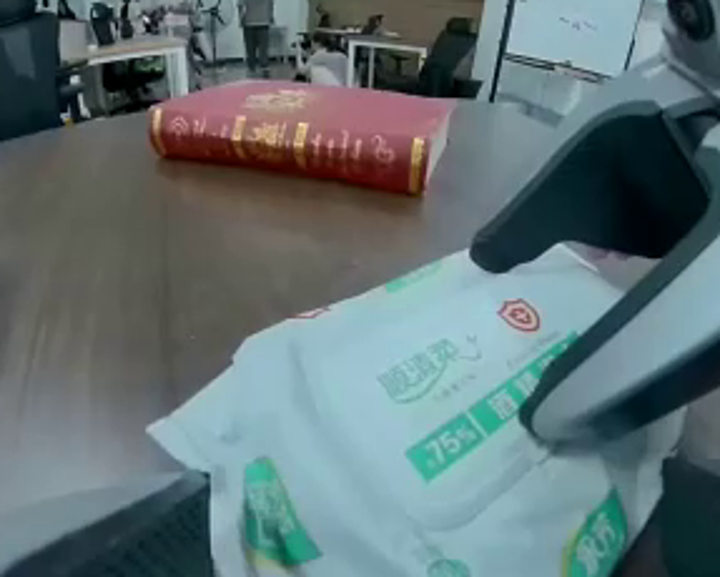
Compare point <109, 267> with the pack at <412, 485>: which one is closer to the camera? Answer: the pack at <412, 485>
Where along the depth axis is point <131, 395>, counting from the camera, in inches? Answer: 6.0 inches
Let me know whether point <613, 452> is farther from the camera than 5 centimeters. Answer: yes
